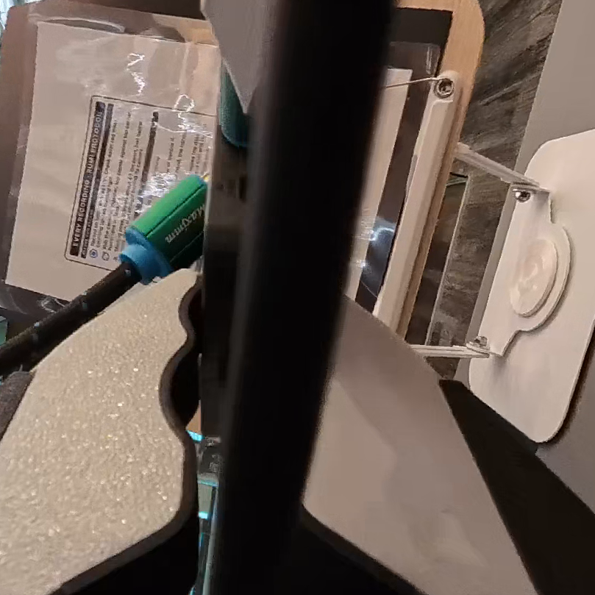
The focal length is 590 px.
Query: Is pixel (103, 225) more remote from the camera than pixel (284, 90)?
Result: Yes
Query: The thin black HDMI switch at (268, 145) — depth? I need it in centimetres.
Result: 4.7cm
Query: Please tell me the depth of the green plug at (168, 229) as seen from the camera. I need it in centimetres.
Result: 15.3cm
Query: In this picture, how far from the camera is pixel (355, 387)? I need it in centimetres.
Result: 9.4cm
